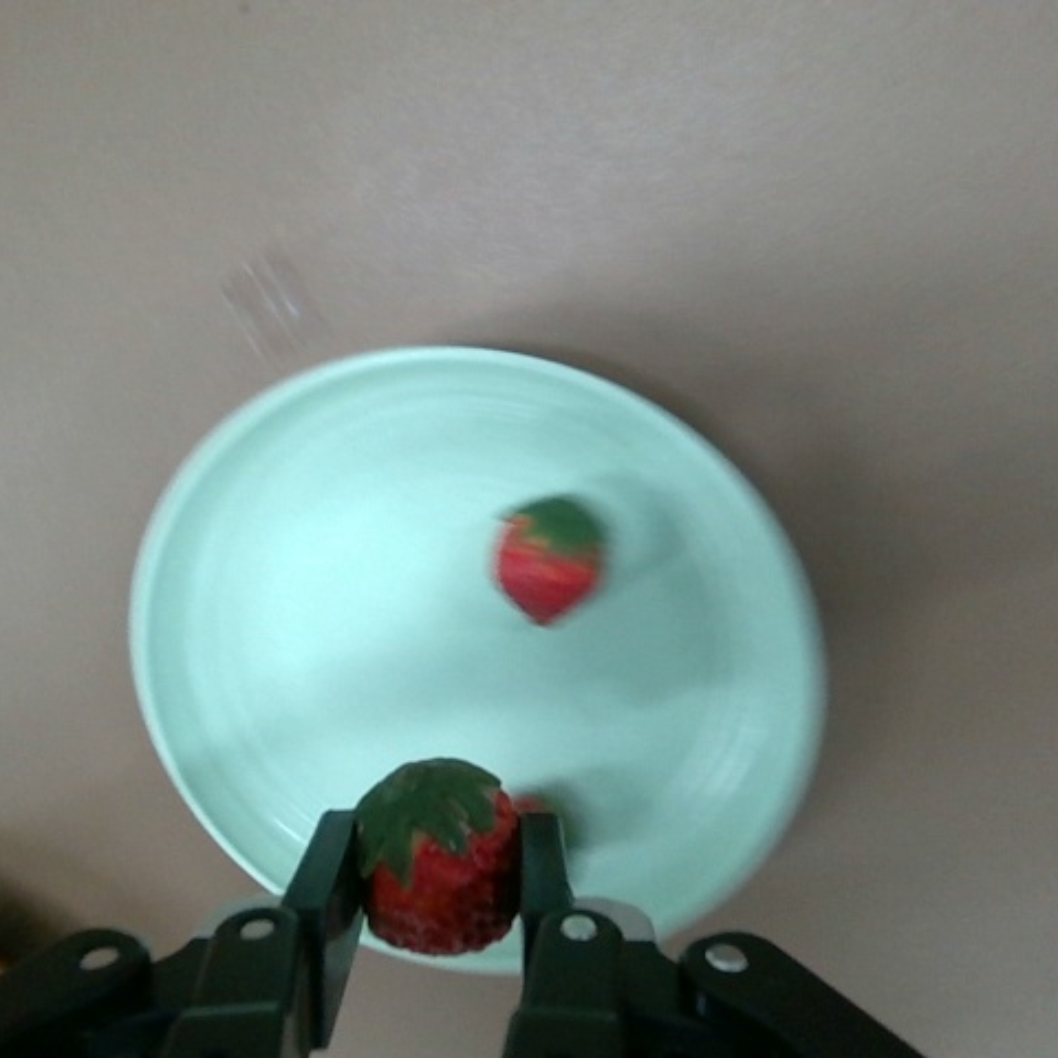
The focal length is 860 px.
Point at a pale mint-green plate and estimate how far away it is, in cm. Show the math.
Position in the image: (311, 598)
Edge pixels: (133, 593), (823, 671)
Size in pixels = √((823 − 133)² + (671 − 593)²) = 694 px
Physical size ≈ 19.5 cm
Distance = focal length × physical size ÷ size in pixels = 860 × 19.5 ÷ 694 = 24.2 cm
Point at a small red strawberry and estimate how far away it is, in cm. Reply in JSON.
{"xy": [437, 867], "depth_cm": 13.6}
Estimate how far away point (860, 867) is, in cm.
27.1
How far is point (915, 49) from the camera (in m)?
0.20
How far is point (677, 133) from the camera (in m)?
0.21
